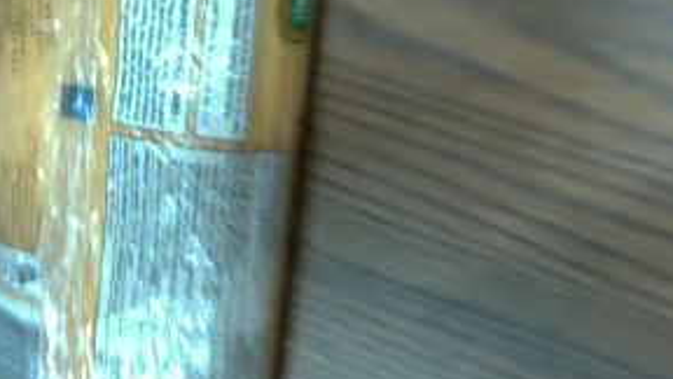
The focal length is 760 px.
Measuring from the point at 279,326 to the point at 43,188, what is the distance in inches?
2.92

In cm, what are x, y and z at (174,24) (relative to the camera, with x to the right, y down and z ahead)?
(-3.7, -3.8, 16.9)

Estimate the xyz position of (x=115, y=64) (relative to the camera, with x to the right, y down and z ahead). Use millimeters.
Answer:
(-52, -29, 175)

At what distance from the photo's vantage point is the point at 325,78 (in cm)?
19.6

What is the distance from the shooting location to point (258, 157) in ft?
0.593

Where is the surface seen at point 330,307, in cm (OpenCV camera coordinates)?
(-0.2, 3.2, 21.2)

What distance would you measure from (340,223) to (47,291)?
0.254 feet

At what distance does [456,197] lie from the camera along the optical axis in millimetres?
195

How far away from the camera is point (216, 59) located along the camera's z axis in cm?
17.1

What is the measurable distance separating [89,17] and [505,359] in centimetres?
13.5

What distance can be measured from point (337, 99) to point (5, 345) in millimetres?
113

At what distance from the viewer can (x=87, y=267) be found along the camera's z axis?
0.625 feet

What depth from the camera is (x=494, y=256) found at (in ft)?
0.644

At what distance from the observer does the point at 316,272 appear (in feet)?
0.691

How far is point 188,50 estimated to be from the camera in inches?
6.70

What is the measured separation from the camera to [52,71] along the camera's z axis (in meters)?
0.181

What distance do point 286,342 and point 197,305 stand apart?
0.038 metres

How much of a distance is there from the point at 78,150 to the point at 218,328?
0.056 meters
